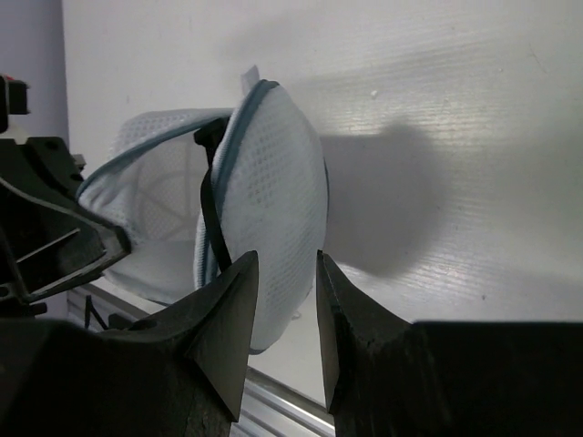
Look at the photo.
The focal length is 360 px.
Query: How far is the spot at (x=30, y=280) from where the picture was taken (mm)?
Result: 208 millimetres.
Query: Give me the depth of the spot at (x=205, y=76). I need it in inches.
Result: Around 15.8 inches.
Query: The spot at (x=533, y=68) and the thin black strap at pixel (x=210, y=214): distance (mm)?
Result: Around 210 millimetres.
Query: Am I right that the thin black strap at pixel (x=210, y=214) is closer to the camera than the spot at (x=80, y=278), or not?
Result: yes
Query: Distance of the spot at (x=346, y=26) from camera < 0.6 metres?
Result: yes
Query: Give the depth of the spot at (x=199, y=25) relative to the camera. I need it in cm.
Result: The spot at (x=199, y=25) sits about 40.0 centimetres away.
